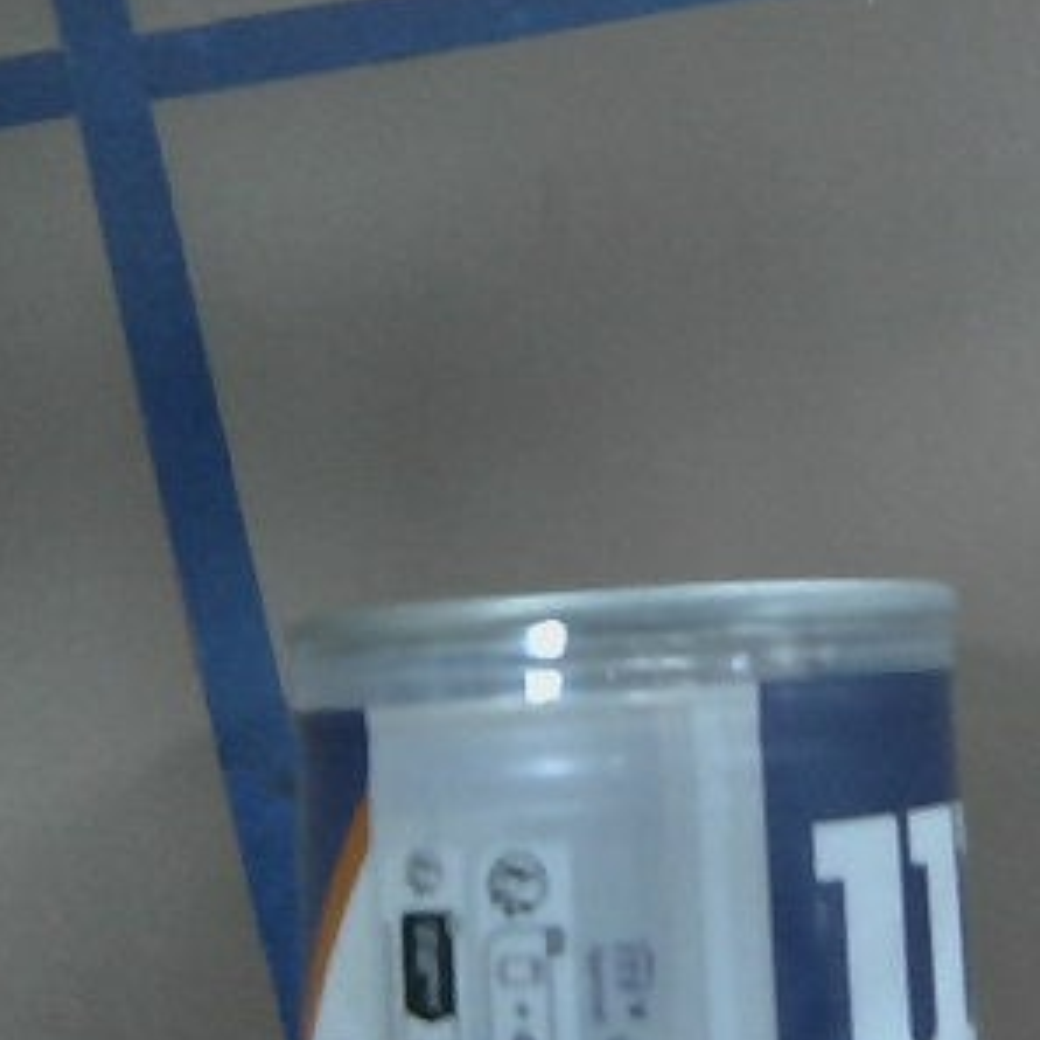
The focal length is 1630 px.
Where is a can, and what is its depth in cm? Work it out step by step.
Location: (632, 838)
Endpoints: (307, 978), (965, 952)
Apparent span = sqrt((965 - 307)^2 + (978 - 952)^2) = 659 px
Physical span ≈ 6.6 cm
Depth = focal length * physical span / apparent span = 1630 * 6.6 / 659 = 16.3 cm
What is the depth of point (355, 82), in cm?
22.8
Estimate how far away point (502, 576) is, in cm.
22.3
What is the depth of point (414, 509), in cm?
22.3
